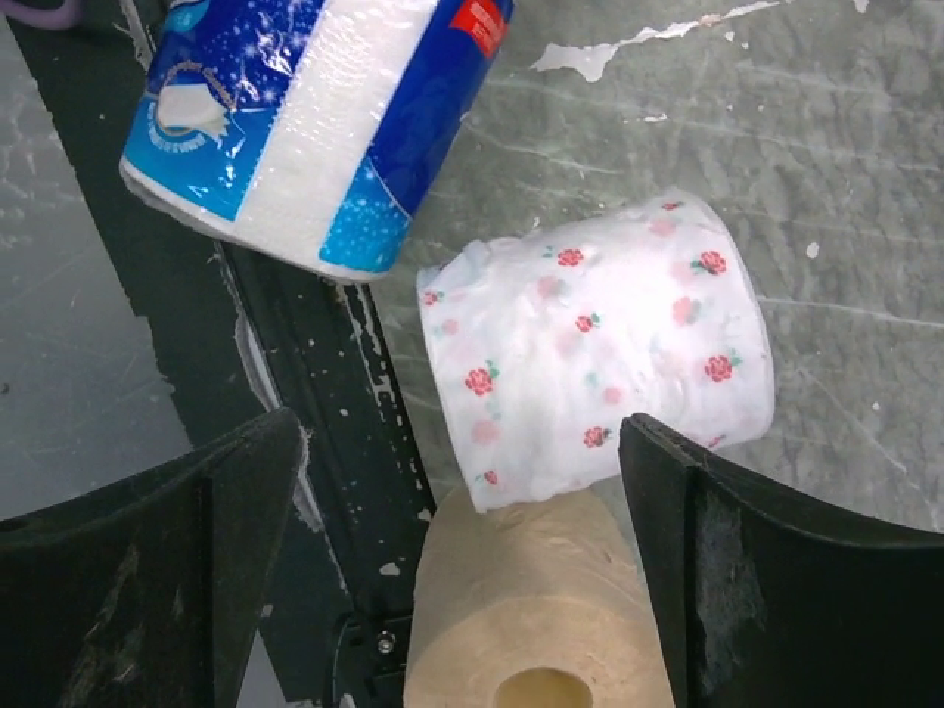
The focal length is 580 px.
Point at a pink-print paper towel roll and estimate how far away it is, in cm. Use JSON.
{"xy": [565, 331], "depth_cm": 20.1}
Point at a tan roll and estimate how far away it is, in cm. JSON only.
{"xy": [533, 615], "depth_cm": 22.2}
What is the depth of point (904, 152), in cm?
27.9
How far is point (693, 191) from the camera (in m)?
0.283
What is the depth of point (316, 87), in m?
0.171
